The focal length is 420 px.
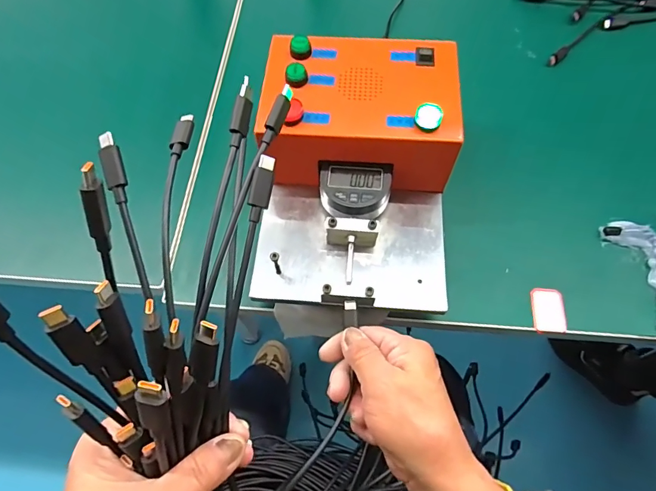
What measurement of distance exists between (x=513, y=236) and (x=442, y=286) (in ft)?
0.33

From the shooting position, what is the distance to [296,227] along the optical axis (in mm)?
343

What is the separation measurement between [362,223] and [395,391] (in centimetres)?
12.4

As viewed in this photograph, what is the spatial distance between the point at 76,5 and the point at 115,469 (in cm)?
111.1

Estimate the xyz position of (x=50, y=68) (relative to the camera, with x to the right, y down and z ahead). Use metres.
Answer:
(-0.719, -0.458, 1.080)

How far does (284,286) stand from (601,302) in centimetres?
25.1

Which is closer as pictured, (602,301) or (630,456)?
(602,301)

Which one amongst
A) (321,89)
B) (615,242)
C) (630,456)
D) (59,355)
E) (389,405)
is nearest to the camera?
(59,355)

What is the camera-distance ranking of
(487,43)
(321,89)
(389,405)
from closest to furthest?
1. (389,405)
2. (321,89)
3. (487,43)

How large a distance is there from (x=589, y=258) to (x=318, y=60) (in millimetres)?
279

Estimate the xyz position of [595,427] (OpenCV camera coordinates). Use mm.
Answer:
(669, 455, 1043)

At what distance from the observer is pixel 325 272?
0.33 metres

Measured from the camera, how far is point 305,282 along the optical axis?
32.2cm

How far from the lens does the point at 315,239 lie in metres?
0.34

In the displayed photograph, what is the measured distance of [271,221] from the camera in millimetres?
344

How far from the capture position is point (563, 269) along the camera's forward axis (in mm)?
348

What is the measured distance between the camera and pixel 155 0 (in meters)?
1.00

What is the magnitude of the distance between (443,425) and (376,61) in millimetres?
269

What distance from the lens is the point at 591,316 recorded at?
0.33 m

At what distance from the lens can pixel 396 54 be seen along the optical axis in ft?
1.10

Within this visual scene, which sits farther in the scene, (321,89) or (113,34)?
(113,34)

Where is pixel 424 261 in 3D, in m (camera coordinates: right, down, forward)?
(0.076, 0.012, 0.327)

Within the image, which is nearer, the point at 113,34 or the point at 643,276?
the point at 643,276
